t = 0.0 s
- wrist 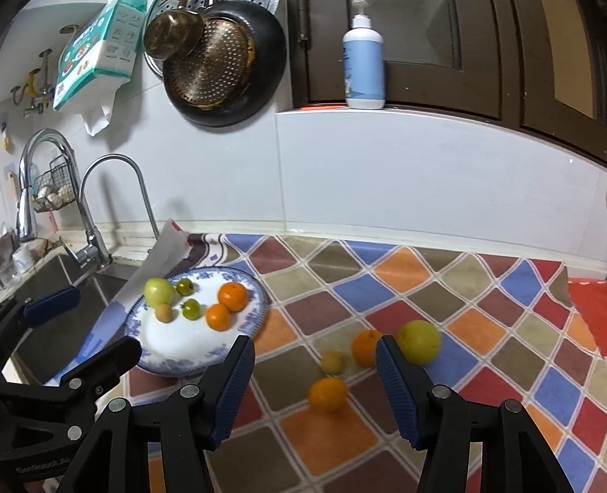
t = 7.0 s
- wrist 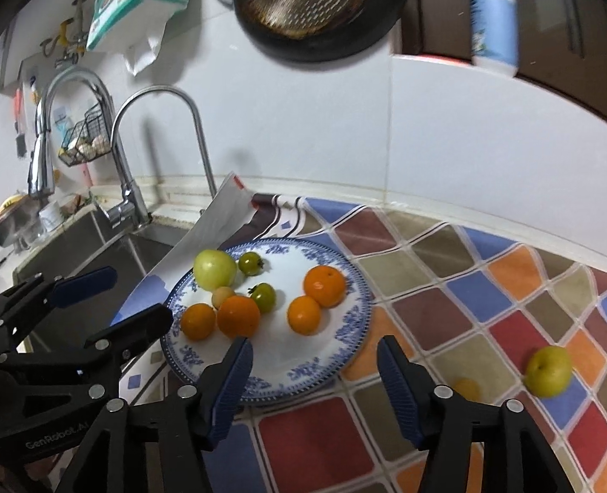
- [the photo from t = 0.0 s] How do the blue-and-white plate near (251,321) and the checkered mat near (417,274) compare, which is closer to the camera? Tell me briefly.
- Pretty sure it's the blue-and-white plate.
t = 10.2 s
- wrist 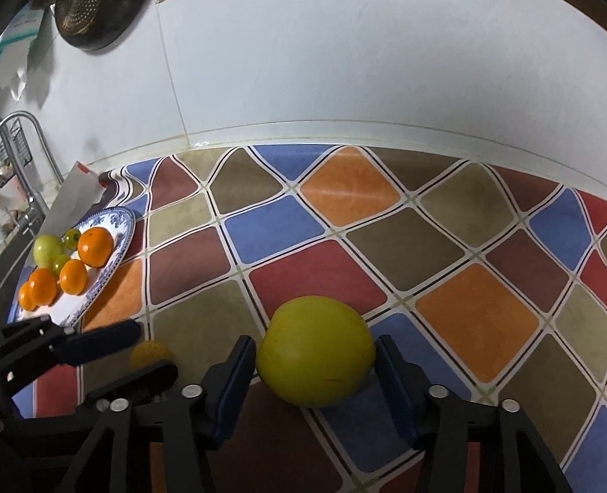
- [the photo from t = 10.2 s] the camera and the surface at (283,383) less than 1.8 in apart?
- no
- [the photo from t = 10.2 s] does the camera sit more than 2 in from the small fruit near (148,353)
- yes
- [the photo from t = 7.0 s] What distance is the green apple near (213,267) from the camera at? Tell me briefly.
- I'd say 10.5 in.
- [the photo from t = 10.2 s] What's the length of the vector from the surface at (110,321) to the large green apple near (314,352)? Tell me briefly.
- It's about 6.9 in.
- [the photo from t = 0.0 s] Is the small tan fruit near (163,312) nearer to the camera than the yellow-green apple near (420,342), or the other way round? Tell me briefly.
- The yellow-green apple sits closer.
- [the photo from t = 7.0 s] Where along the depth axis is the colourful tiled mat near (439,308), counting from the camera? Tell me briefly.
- Depth: 9.6 in.
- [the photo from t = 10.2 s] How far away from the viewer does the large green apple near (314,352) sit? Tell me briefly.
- Somewhere near 3.5 in.
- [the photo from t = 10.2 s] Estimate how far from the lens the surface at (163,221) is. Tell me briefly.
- Looks like 9.9 in.
